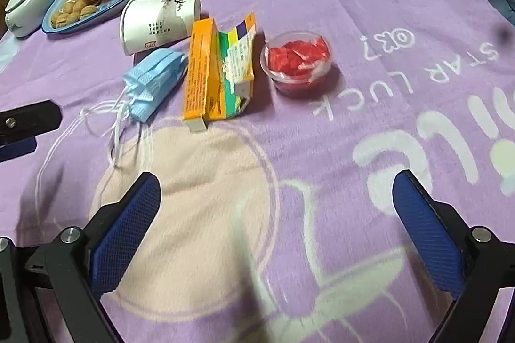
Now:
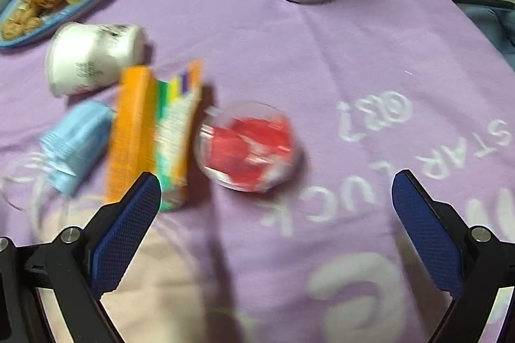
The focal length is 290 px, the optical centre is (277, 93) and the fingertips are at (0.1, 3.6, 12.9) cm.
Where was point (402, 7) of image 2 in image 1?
out of view
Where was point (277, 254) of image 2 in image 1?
[325, 135]
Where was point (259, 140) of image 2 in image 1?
[305, 53]
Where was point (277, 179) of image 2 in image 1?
[322, 72]
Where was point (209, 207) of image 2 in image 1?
[270, 108]
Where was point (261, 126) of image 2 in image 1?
[306, 44]
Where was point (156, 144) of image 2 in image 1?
[222, 73]
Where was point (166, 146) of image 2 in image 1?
[231, 73]
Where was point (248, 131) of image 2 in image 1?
[297, 48]
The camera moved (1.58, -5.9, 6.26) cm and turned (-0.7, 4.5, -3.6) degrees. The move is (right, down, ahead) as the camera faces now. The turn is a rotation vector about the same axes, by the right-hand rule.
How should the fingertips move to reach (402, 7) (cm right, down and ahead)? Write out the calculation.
Match in image 1: out of view, so can't triangulate
Estimated depth: about 26.8 cm
Right of the camera: about 12.7 cm
Down from the camera: about -8.8 cm
Offset = (right, down, depth) - fingertips = (12.7, -8.8, 26.8) - (0.1, 3.6, 12.9) = (12.6, -12.4, 13.9) cm
Between the fingers? no
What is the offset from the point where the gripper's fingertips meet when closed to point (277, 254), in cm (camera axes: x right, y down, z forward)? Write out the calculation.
Match in image 1: (325, 135)
Lens distortion: too large to triangulate
Estimated depth: about 14.0 cm
Right of the camera: about 0.0 cm
Down from the camera: about 8.7 cm
Offset = (right, down, depth) - fingertips = (0.0, 8.7, 14.0) - (0.1, 3.6, 12.9) = (-0.1, 5.1, 1.1) cm
Between the fingers? no
